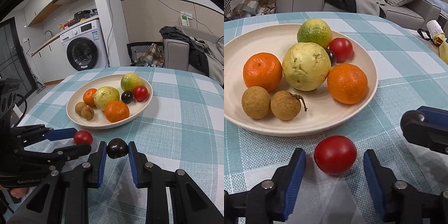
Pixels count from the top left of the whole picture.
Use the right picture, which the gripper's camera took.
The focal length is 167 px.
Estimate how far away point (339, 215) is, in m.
0.105
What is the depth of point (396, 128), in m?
0.169
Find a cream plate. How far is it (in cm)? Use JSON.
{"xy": [225, 70], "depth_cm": 16.9}
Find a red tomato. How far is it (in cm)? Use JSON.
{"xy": [335, 154], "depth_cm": 11.0}
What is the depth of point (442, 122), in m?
0.124
